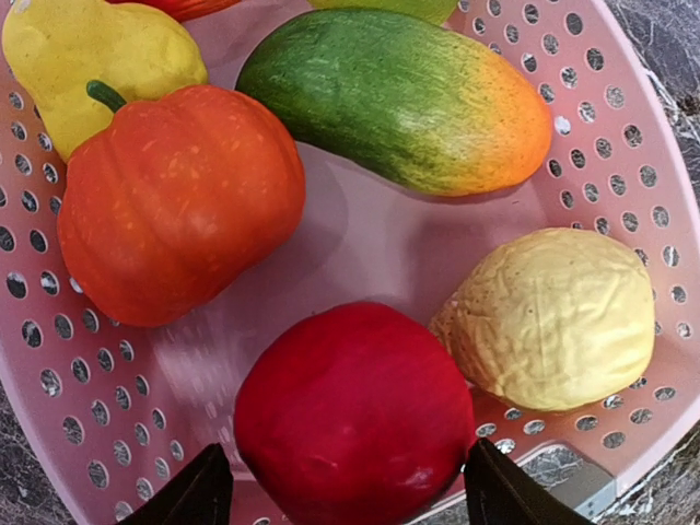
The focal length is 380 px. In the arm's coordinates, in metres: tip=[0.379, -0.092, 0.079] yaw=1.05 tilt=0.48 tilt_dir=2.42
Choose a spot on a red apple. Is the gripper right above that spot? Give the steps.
Red apple: pixel (350, 416)
Going straight down, the gripper lands at: (349, 463)
Error right in the picture ≈ 0.000 m
Error up in the picture ≈ 0.018 m
Picture right, in the arm's axes = (cos(yaw), sin(yaw)) = (cos(1.05), sin(1.05)) = (0.498, 0.867)
Picture up, in the arm's axes = (-sin(yaw), cos(yaw)) = (-0.867, 0.498)
Move = error right × picture right + error up × picture up = 0.000 × (0.498, 0.867) + 0.018 × (-0.867, 0.498) = (-0.016, 0.009) m
New position = tip + move = (0.379, -0.092) + (-0.016, 0.009) = (0.363, -0.083) m
Distance to move = √((-0.016)² + 0.009²) = 0.018 m
Lined up (within 0.02 m)? 0.018 < 0.02, so yes
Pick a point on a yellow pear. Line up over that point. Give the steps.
Yellow pear: pixel (89, 56)
Going straight down, the gripper lands at: (349, 463)
Error right in the picture ≈ -0.077 m
Error up in the picture ≈ 0.118 m
Picture right, in the arm's axes = (cos(yaw), sin(yaw)) = (cos(1.05), sin(1.05)) = (0.498, 0.867)
Picture up, in the arm's axes = (-sin(yaw), cos(yaw)) = (-0.867, 0.498)
Move = error right × picture right + error up × picture up = -0.077 × (0.498, 0.867) + 0.118 × (-0.867, 0.498) = (-0.141, -0.008) m
New position = tip + move = (0.379, -0.092) + (-0.141, -0.008) = (0.238, -0.100) m
Distance to move = √((-0.141)² + (-0.008)²) = 0.141 m
Lined up before the move (within 0.02 m)? 0.141 ≥ 0.02, so no
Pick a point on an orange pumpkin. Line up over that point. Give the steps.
Orange pumpkin: pixel (176, 201)
Going straight down, the gripper lands at: (349, 463)
Error right in the picture ≈ -0.039 m
Error up in the picture ≈ 0.068 m
Picture right, in the arm's axes = (cos(yaw), sin(yaw)) = (cos(1.05), sin(1.05)) = (0.498, 0.867)
Picture up, in the arm's axes = (-sin(yaw), cos(yaw)) = (-0.867, 0.498)
Move = error right × picture right + error up × picture up = -0.039 × (0.498, 0.867) + 0.068 × (-0.867, 0.498) = (-0.078, 0.000) m
New position = tip + move = (0.379, -0.092) + (-0.078, 0.000) = (0.301, -0.092) m
Distance to move = √((-0.078)² + 0.000²) = 0.078 m
Lined up before the move (within 0.02 m)? 0.078 ≥ 0.02, so no
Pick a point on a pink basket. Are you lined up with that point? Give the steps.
Pink basket: pixel (656, 164)
Going straight down, the gripper lands at: (349, 463)
Error right in the picture ≈ 0.104 m
Error up in the picture ≈ 0.085 m
Picture right, in the arm's axes = (cos(yaw), sin(yaw)) = (cos(1.05), sin(1.05)) = (0.498, 0.867)
Picture up, in the arm's axes = (-sin(yaw), cos(yaw)) = (-0.867, 0.498)
Move = error right × picture right + error up × picture up = 0.104 × (0.498, 0.867) + 0.085 × (-0.867, 0.498) = (-0.022, 0.132) m
New position = tip + move = (0.379, -0.092) + (-0.022, 0.132) = (0.357, 0.040) m
Distance to move = √((-0.022)² + 0.132²) = 0.134 m
Lined up (within 0.02 m)? 0.134 ≥ 0.02, so no
